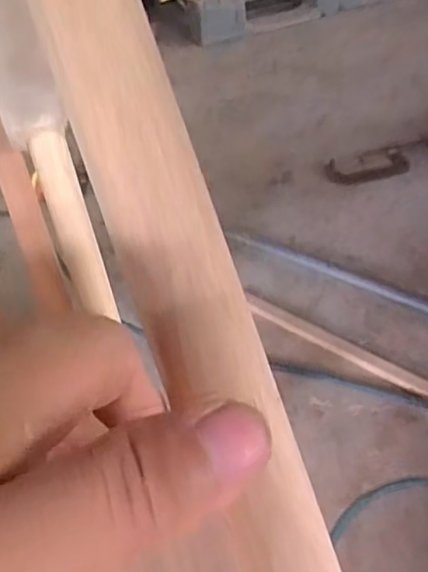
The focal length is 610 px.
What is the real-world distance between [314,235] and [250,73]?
2.867ft

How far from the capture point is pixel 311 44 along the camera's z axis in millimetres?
2156

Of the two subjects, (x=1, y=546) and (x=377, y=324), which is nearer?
(x=1, y=546)

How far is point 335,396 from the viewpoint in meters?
1.041

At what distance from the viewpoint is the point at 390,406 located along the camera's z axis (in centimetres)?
101.5

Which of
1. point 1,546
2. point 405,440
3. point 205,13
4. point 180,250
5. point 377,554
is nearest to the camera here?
point 1,546

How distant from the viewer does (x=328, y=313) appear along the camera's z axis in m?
1.222

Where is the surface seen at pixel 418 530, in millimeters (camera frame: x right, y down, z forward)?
(290, 346, 827)

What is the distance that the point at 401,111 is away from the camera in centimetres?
180.7

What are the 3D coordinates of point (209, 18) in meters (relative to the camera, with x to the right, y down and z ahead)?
(-0.014, -0.890, 2.138)

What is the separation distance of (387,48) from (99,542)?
7.206ft

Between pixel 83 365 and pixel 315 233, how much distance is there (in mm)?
1294

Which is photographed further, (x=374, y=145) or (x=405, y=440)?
(x=374, y=145)

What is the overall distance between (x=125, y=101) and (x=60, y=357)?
0.100m

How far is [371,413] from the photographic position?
1.006 meters

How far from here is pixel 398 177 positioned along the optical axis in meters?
1.513

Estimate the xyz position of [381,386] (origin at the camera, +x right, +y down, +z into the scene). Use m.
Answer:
(0.296, 0.177, 1.053)

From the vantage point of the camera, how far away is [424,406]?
1002mm

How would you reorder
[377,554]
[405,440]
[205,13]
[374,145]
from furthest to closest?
[205,13] > [374,145] > [405,440] > [377,554]

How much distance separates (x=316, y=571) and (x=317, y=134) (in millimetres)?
1616

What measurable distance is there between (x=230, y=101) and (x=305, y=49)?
1.316 ft

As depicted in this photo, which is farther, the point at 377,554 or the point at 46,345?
the point at 377,554

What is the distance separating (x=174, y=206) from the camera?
0.660 ft
